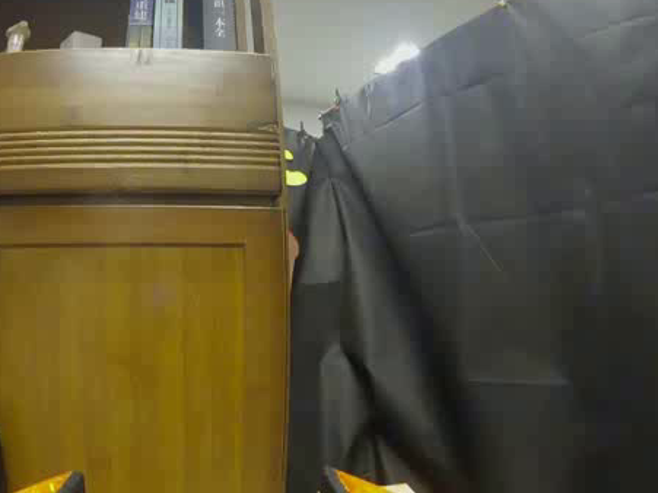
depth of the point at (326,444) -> Approx. 46.4 inches
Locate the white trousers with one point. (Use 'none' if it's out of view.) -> none
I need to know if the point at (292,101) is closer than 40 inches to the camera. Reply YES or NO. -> NO
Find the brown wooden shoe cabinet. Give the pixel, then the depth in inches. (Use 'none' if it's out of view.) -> (10,156), 11.2 inches
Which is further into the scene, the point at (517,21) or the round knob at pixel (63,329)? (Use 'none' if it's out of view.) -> none
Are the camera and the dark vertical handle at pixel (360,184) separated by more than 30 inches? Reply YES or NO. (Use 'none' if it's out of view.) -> none
